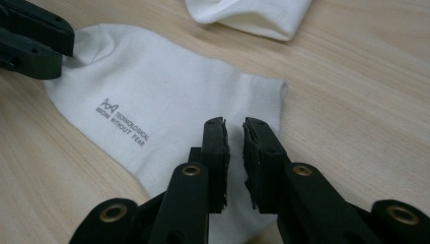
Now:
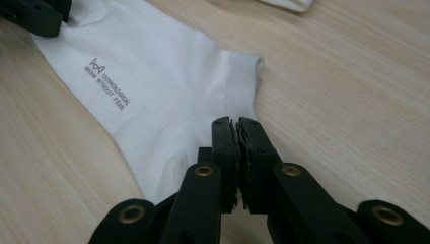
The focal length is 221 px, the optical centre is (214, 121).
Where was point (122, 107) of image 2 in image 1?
moved
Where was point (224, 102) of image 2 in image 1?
hidden
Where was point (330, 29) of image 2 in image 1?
[316, 56]
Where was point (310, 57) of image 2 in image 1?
[299, 86]
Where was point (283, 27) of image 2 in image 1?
[269, 57]
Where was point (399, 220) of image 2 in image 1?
on the gripper
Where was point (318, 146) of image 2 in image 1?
hidden
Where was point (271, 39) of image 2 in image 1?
[257, 69]
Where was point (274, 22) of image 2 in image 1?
[259, 52]
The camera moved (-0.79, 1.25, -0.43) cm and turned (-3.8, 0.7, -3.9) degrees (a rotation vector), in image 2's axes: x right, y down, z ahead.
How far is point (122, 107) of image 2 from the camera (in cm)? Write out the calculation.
In image 1: it moved, so can't triangulate
Estimated depth ≈ 12.9 cm
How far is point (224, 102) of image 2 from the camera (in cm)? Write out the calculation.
In image 1: hidden, so can't triangulate
Estimated depth ≈ 10.4 cm
